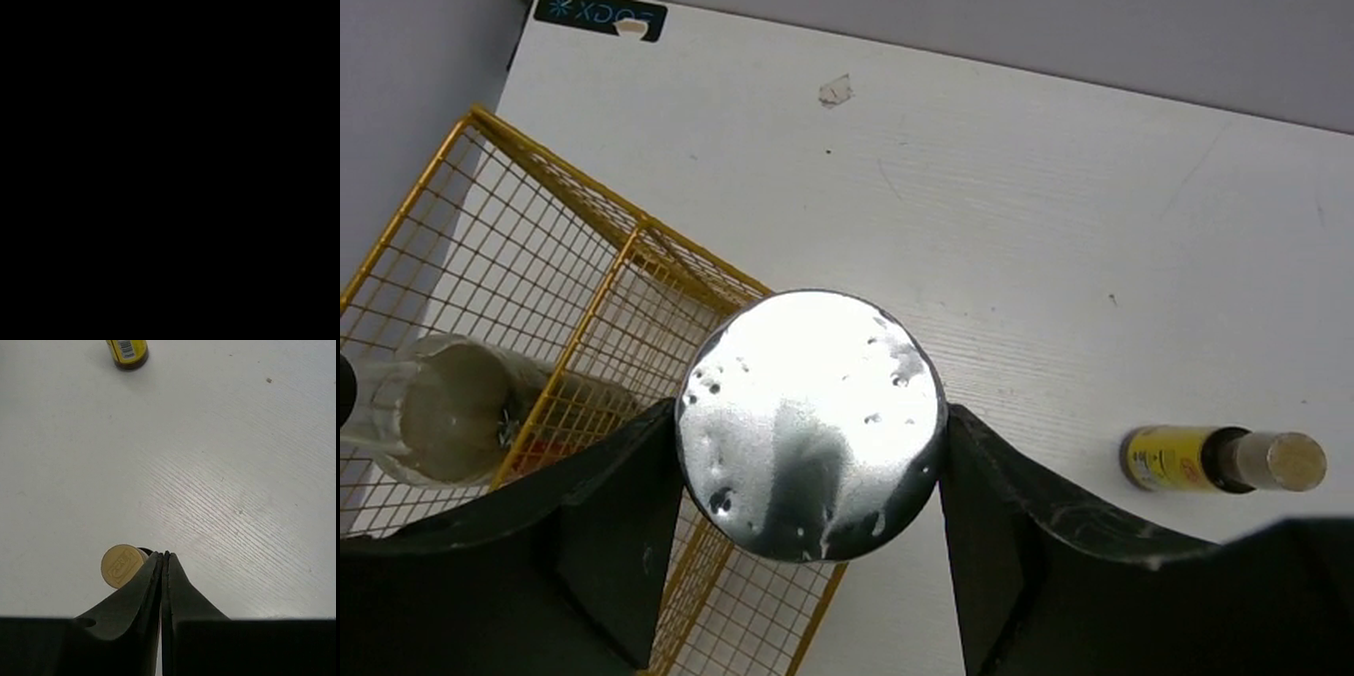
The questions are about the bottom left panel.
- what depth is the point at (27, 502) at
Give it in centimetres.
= 39.8
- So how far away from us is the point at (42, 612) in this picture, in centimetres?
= 36.4
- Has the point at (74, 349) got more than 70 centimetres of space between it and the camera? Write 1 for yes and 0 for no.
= 0
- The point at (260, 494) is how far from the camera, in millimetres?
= 363
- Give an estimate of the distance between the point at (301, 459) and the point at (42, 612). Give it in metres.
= 0.323
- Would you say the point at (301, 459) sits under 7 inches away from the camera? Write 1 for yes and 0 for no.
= 0
